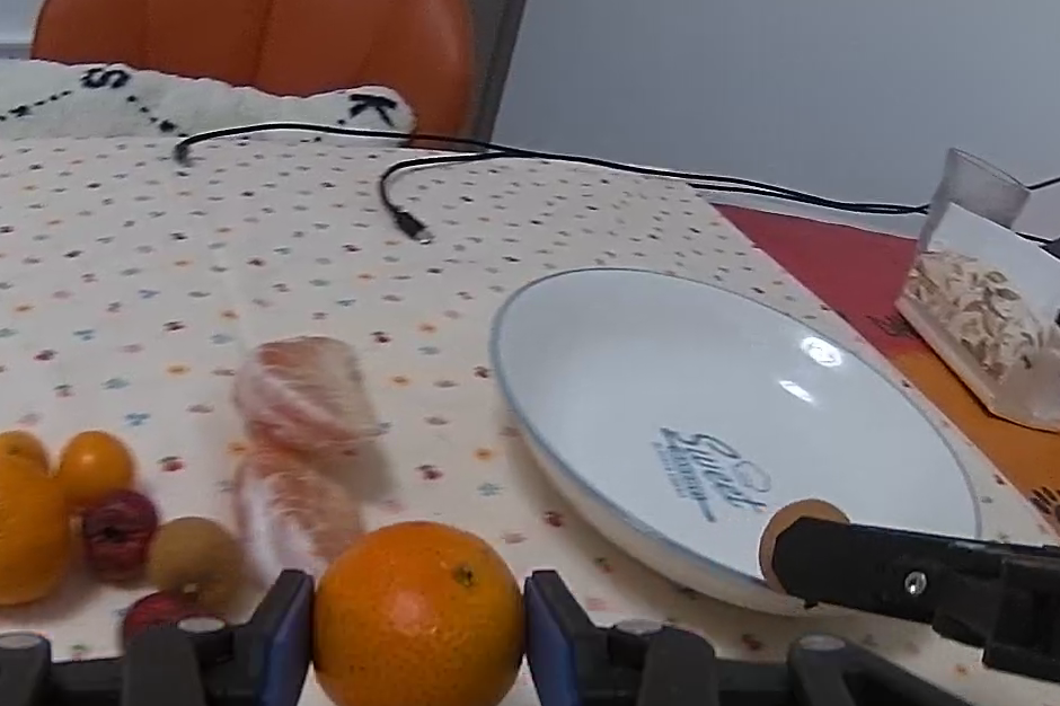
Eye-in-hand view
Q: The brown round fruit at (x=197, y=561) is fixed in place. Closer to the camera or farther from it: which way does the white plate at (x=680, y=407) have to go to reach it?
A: Closer.
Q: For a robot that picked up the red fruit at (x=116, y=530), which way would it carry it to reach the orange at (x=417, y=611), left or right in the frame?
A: Right.
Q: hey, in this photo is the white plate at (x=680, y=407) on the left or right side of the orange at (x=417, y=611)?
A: Right.
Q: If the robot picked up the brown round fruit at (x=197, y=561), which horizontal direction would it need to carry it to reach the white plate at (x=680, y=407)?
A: Right.
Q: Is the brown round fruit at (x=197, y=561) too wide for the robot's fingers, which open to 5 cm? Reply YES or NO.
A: NO.
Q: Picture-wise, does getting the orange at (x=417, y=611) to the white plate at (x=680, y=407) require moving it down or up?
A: Up.
